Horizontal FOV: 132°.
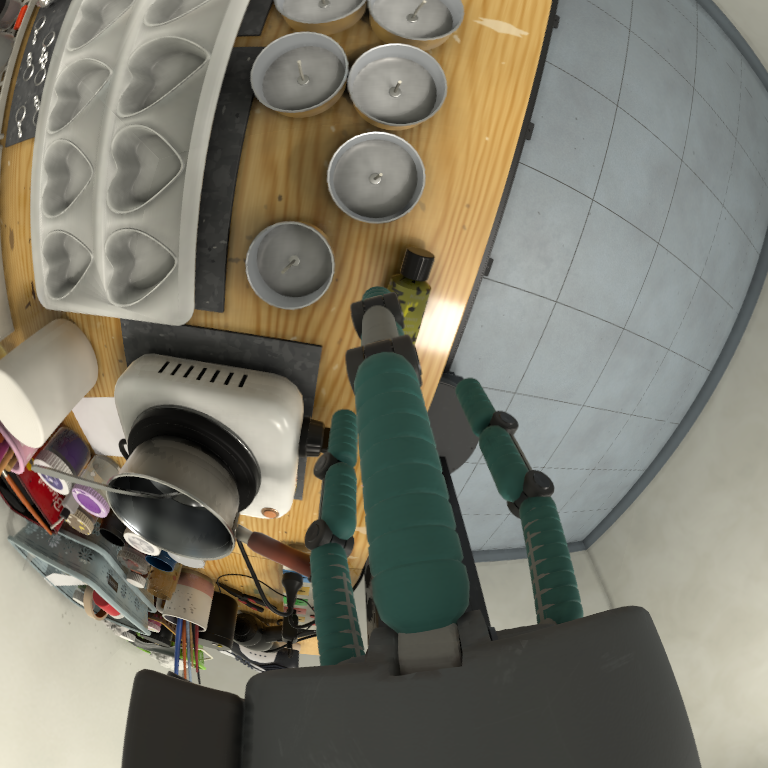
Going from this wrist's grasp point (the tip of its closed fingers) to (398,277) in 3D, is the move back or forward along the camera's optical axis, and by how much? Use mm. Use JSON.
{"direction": "forward", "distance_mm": 34}

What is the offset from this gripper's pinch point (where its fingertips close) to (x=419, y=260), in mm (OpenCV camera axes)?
(14, -77, 20)

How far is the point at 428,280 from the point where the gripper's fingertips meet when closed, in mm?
93

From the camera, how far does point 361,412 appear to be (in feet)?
0.23

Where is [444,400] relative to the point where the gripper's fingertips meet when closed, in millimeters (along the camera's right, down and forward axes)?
(159, 46, 735)

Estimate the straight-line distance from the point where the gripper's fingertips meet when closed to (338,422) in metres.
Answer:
0.04

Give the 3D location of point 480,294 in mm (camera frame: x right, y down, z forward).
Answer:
(308, -286, 1006)

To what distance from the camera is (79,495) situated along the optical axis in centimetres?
25.3

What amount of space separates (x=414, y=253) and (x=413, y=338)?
6.6cm

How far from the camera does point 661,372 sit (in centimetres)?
124.3

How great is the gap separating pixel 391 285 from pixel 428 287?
0.081ft

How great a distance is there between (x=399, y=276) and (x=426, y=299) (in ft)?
0.08

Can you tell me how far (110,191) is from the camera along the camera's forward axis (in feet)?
0.46

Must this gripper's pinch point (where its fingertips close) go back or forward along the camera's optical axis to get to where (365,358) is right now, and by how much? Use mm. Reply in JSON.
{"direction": "back", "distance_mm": 92}

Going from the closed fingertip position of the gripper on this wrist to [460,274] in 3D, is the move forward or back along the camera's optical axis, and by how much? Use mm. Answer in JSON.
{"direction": "forward", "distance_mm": 50}

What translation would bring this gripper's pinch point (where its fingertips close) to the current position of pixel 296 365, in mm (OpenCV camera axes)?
(-76, -15, 76)

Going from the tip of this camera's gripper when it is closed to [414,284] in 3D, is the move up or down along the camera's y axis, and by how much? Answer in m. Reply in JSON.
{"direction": "up", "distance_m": 0.064}

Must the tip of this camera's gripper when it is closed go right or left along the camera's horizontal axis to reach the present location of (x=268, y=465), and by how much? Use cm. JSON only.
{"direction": "left", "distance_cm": 9.6}

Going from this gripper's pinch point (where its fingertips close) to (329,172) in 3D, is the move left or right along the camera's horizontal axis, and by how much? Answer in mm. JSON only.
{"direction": "left", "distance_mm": 40}

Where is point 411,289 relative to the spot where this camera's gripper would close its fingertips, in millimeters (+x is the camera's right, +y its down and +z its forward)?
(9, -60, 29)
